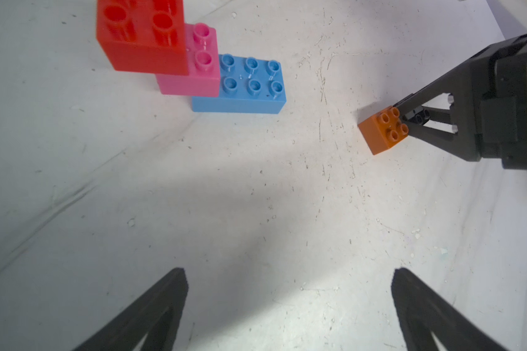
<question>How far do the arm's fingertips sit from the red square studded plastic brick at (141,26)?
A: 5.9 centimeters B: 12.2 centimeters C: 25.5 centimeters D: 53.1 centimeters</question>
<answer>B</answer>
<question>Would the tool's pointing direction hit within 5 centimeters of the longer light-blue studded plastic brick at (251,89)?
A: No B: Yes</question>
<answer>A</answer>
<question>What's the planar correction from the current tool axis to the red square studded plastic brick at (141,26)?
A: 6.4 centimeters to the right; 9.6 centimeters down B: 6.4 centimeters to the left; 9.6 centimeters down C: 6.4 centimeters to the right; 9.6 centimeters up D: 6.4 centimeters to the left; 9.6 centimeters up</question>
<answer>D</answer>
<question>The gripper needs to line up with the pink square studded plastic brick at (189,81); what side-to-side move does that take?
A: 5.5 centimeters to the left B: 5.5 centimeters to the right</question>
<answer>A</answer>
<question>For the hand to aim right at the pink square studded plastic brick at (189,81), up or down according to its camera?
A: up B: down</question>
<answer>A</answer>
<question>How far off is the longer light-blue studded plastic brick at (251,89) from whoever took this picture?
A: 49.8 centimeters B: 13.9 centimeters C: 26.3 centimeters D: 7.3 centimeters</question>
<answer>B</answer>
